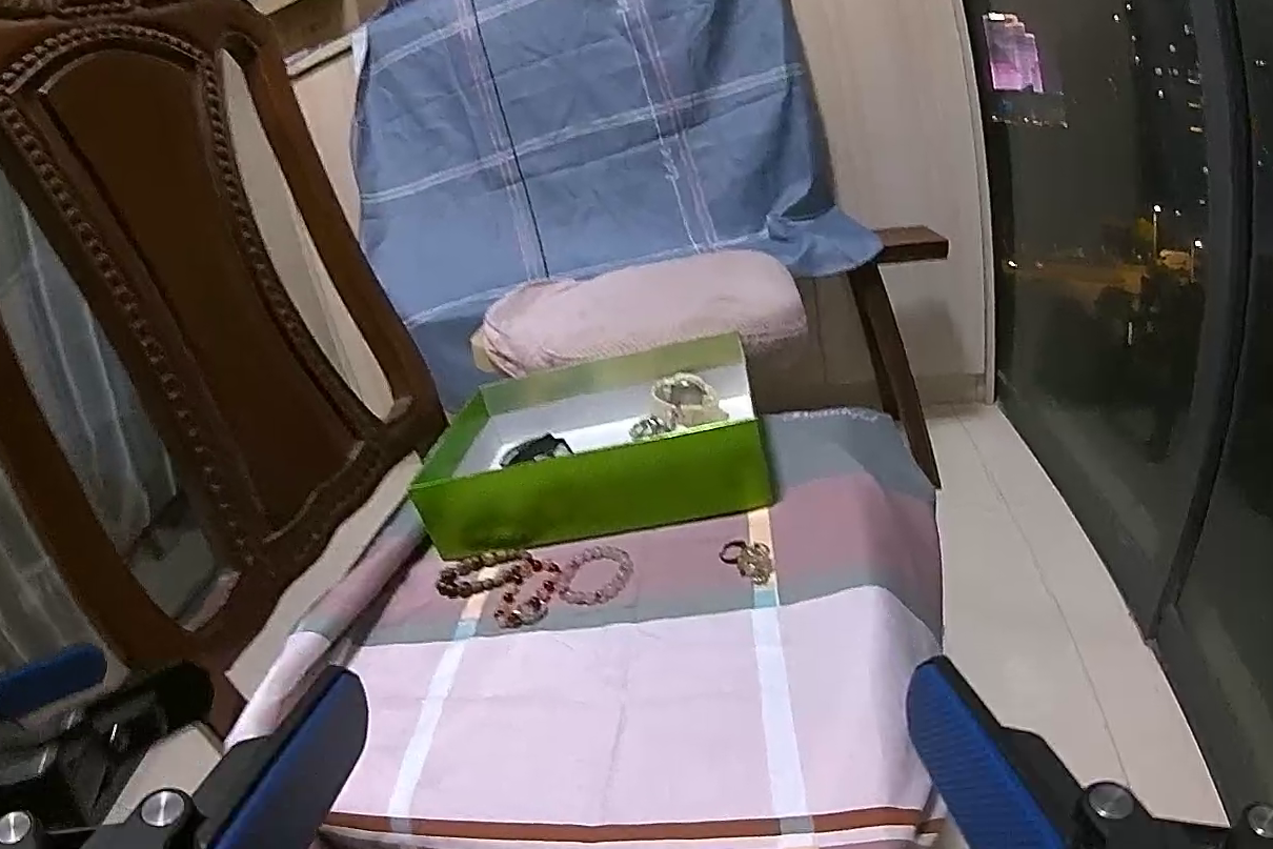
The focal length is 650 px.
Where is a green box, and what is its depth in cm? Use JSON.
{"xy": [701, 471], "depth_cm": 46.1}
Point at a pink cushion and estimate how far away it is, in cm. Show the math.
Position in the image: (548, 324)
Edge pixels: (481, 328), (798, 295)
Size in the image = sqrt((798 - 481)**2 + (328 - 295)**2) = 319 px
Physical size ~ 38.5 cm
Distance from the camera = focal length * physical size / size in the image = 650 * 38.5 / 319 = 78.4 cm
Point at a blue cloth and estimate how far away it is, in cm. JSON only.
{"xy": [589, 106], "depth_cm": 110.8}
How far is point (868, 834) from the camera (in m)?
0.24
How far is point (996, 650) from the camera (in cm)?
79.1
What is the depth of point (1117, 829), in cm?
5.6
